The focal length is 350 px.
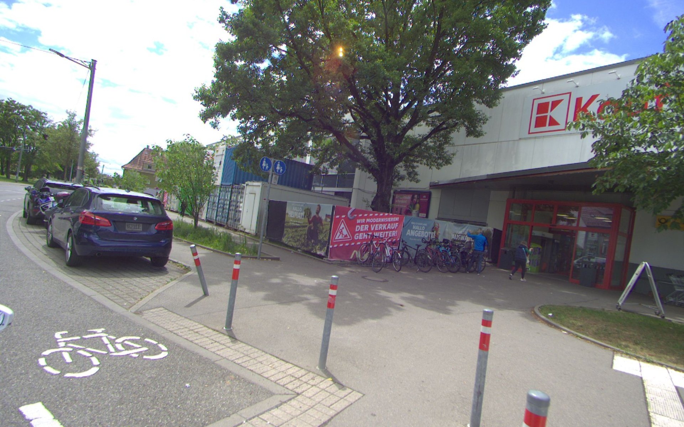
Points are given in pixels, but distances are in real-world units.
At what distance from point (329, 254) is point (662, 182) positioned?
9.15 metres

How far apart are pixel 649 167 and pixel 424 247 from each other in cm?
914

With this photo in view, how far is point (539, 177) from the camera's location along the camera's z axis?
15.7 m

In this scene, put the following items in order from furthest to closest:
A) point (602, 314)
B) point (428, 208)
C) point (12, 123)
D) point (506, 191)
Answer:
point (12, 123) → point (428, 208) → point (506, 191) → point (602, 314)

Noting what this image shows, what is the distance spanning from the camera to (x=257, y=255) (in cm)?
1094

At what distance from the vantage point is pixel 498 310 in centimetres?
775

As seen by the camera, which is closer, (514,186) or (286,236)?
(286,236)

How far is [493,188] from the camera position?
21.2 meters

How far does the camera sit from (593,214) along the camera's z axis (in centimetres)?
1740

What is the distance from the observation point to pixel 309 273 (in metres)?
9.42

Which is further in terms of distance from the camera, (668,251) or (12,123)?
(12,123)

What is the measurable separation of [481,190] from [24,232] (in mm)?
21765

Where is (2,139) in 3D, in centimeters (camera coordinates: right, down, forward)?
(-7486, -1769, 7712)

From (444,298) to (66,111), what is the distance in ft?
84.4

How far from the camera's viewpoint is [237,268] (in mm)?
8574

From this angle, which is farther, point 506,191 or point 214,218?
point 214,218

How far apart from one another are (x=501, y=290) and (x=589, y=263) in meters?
6.93

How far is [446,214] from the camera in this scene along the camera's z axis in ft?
79.2

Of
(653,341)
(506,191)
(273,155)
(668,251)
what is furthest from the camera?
(506,191)

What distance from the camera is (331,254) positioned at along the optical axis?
12858 millimetres

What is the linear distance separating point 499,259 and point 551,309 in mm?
10446

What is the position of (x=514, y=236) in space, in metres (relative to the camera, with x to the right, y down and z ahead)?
(9.87, 0.74, 20.34)

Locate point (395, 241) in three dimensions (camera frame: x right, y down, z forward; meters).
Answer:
(2.13, 0.73, 14.48)
